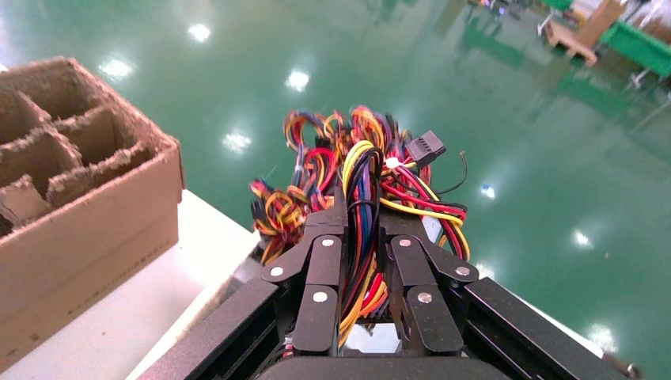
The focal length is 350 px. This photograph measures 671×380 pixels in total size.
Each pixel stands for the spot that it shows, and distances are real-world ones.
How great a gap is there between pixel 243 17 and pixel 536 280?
277.0 centimetres

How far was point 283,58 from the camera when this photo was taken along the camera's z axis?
99.05 inches

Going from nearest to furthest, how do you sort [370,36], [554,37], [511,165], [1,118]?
[1,118], [511,165], [370,36], [554,37]

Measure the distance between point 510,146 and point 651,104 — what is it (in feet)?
13.103

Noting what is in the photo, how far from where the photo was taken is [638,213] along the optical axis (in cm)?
298.0

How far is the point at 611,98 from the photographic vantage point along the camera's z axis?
4.729 m

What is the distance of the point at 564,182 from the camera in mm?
2893

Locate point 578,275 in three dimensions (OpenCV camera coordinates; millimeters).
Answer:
(1576, 532, 2238)

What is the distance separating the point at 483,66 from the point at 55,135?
13.586 ft

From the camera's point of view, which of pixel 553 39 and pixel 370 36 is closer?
pixel 370 36

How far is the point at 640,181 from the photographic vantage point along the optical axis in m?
3.392

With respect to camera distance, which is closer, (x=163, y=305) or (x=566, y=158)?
(x=163, y=305)

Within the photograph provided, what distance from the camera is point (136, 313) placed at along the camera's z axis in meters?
0.609

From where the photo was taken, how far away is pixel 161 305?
63.1 centimetres

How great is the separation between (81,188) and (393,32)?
3.585 meters

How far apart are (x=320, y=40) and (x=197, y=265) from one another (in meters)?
2.602

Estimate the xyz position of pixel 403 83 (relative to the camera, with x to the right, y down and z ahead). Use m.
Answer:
(0.554, -0.937, 2.929)

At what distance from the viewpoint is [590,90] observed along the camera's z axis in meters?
4.653

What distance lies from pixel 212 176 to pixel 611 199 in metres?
3.272

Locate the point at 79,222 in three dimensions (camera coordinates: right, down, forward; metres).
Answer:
(-0.333, 0.036, 0.440)

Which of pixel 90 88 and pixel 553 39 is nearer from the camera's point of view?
pixel 90 88

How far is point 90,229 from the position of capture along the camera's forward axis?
466 millimetres

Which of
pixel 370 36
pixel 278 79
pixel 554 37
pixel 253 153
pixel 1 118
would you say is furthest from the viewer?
pixel 554 37
